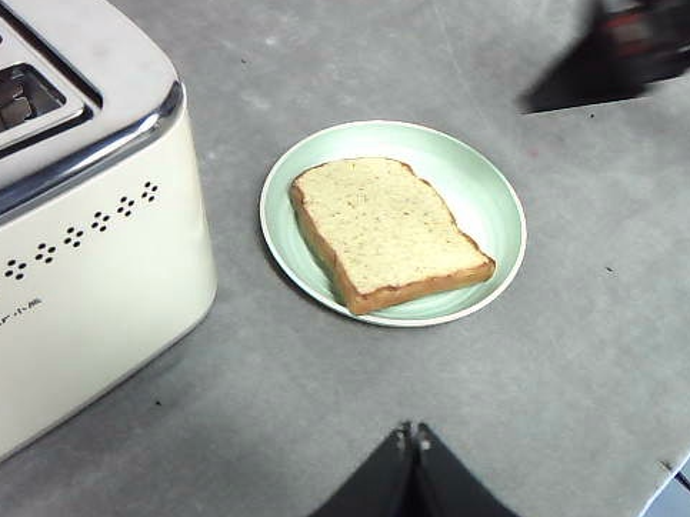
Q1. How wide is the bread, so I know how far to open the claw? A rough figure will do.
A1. Looks like 110 mm.

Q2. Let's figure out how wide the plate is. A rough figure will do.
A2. About 200 mm, judging by the image.

